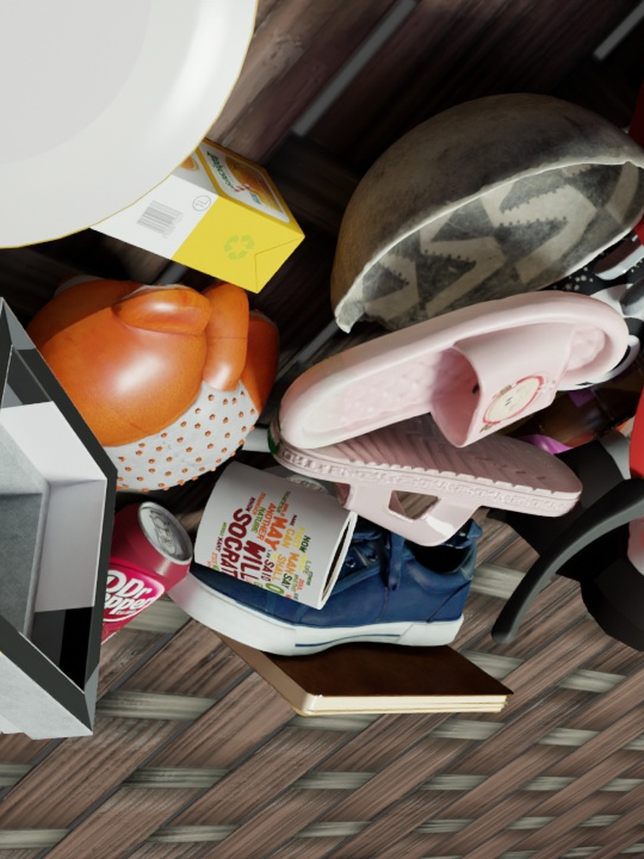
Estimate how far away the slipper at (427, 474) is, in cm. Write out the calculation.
Opposite edges: (275, 452), (580, 493)
Physical size across the line of sight ≈ 21.0 cm
Size in pixels = √((580 - 275)² + (493 - 452)²) = 308 px
Focal length ≈ 1090 px
Distance from the camera = focal length · physical size / size in pixels = 1090 · 21.0 / 308 = 74.3 cm
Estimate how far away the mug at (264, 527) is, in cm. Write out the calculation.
Opposite edges: (206, 504), (345, 557)
Physical size across the line of sight ≈ 10.2 cm
Size in pixels = √((345 - 206)² + (557 - 504)²) = 149 px
Distance from the camera = focal length · physical size / size in pixels = 1090 · 10.2 / 149 = 74.6 cm
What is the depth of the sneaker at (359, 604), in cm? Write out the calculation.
Opposite edges: (169, 596), (473, 574)
Physical size across the line of sight ≈ 23.5 cm
Size in pixels = √((473 - 169)² + (596 - 574)²) = 305 px
Distance from the camera = focal length · physical size / size in pixels = 1090 · 23.5 / 305 = 84.0 cm
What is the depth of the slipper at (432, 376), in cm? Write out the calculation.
Opposite edges: (282, 439), (624, 320)
Physical size across the line of sight ≈ 21.4 cm
Size in pixels = √((624 - 282)² + (439 - 320)²) = 362 px
Distance from the camera = focal length · physical size / size in pixels = 1090 · 21.4 / 362 = 64.4 cm
